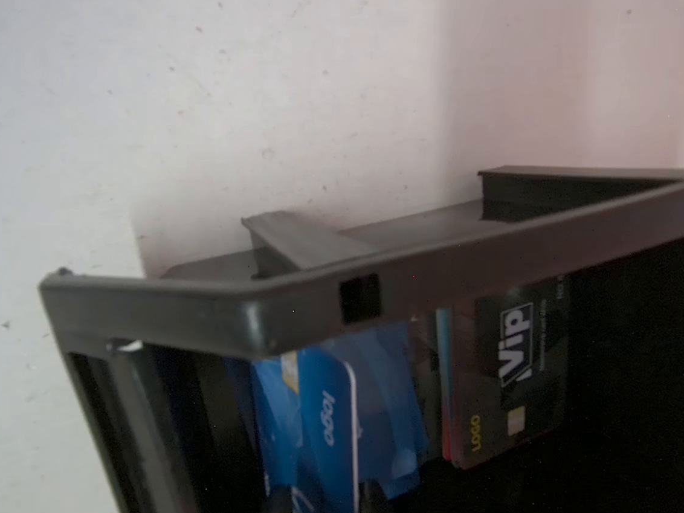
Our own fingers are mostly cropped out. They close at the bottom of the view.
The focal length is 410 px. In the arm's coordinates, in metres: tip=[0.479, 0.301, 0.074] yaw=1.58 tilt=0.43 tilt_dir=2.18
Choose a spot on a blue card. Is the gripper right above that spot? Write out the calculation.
Blue card: at (323, 409)
Going straight down, the gripper lands at: (323, 506)
Gap right in the image ≈ -0.001 m
Gap up in the image ≈ 0.025 m
Image right, in the arm's axes = (cos(yaw), sin(yaw)) = (cos(1.58), sin(1.58)) = (-0.009, 1.000)
Image up, in the arm's axes = (-sin(yaw), cos(yaw)) = (-1.000, -0.009)
Move = gap right × image right + gap up × image up = -0.001 × (-0.009, 1.000) + 0.025 × (-1.000, -0.009) = (-0.025, -0.001) m
Target = tip + move = (0.479, 0.301) + (-0.025, -0.001) = (0.454, 0.300) m
Distance to move = √((-0.025)² + (-0.001)²) = 0.025 m
Lined up (within 0.02 m)? 0.025 ≥ 0.02, so no
